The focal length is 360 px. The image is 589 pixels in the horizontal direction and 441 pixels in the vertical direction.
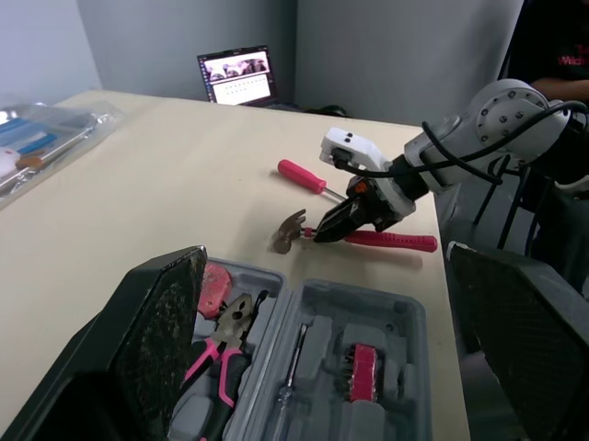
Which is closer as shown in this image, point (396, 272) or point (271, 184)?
point (396, 272)

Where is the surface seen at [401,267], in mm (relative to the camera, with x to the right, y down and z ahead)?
(114, 51, 389)

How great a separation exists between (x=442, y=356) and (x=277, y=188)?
0.999 ft

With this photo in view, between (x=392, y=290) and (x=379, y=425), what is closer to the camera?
(x=379, y=425)

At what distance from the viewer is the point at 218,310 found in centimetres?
32.1

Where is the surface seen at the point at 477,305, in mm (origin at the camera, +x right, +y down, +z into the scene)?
(45, 21, 89)

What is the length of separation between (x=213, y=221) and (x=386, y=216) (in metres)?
0.207

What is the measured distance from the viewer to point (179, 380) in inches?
3.07

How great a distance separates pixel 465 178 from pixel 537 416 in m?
0.298

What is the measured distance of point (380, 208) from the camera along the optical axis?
0.371 metres

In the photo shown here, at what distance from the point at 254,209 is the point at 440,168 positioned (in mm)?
234

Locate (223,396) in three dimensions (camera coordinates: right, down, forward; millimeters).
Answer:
(-50, 123, 253)

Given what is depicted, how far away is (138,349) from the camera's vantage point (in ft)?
0.199

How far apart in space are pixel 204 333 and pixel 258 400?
0.243 feet

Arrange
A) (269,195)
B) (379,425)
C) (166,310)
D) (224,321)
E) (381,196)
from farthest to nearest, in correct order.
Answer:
(269,195), (381,196), (224,321), (379,425), (166,310)

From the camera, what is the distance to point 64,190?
508 millimetres

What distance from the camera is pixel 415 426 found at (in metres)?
0.243

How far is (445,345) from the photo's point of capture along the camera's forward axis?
12.14 inches

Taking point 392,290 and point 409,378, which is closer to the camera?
point 409,378

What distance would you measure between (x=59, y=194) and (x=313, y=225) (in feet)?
1.164

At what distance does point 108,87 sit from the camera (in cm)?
93.8

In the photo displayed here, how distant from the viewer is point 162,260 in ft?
0.262

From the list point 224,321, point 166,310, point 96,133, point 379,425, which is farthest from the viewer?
point 96,133
